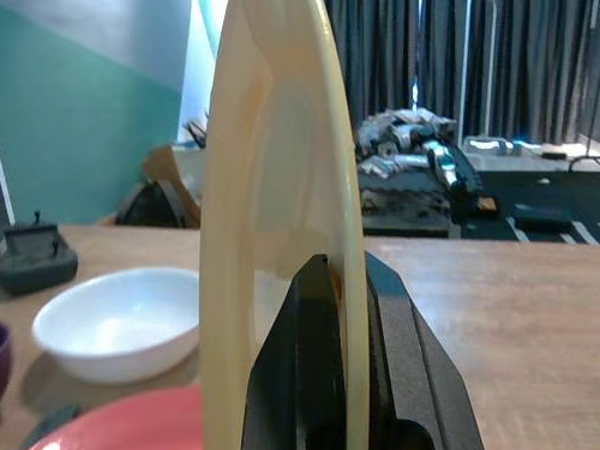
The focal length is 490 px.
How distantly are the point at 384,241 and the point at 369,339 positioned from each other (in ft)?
2.03

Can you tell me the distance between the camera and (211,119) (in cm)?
19.2

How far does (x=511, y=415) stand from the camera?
0.36 m

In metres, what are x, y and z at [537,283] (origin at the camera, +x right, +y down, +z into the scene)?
(0.264, 0.065, 0.552)

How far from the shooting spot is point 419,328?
0.08m

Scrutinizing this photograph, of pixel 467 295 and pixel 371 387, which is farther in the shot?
pixel 467 295

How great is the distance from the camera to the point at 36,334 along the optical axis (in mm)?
369

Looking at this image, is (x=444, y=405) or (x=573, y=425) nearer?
(x=444, y=405)

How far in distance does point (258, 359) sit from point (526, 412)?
351 millimetres

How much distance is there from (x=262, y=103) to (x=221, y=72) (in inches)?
0.89

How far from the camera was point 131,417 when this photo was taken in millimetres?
332

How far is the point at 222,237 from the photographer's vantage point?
8.02 inches

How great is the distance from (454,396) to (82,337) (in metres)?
0.42

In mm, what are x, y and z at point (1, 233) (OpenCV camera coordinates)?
(-419, 12, 663)

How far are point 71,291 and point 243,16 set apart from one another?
0.38 meters

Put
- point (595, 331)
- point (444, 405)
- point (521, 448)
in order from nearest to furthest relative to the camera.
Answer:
point (444, 405) < point (521, 448) < point (595, 331)

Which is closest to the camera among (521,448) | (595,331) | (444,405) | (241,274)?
(444,405)

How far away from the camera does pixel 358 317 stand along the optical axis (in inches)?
2.75

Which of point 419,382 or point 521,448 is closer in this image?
point 419,382

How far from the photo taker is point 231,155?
19.2 centimetres

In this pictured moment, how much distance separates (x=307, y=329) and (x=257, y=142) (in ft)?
0.38

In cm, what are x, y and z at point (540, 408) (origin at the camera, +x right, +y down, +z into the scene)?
(17.5, 13.3, 36.4)

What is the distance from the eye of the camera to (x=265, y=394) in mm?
68
